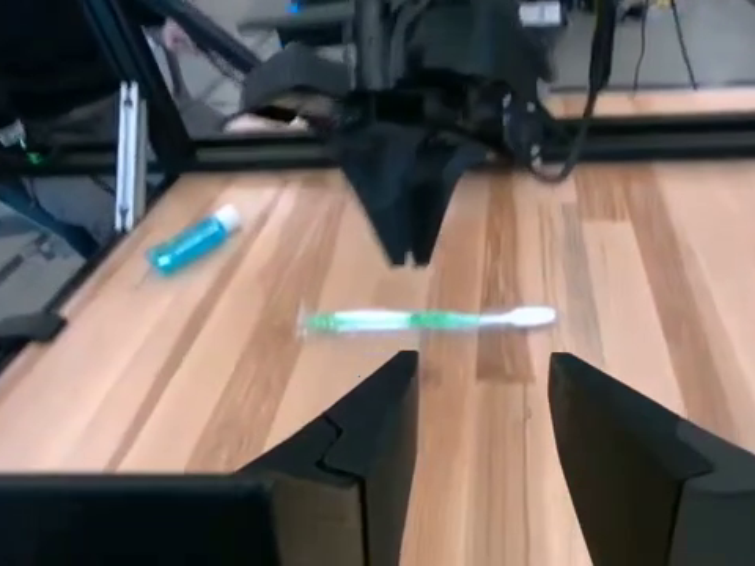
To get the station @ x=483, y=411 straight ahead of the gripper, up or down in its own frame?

down

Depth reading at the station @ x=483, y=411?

32.9 cm

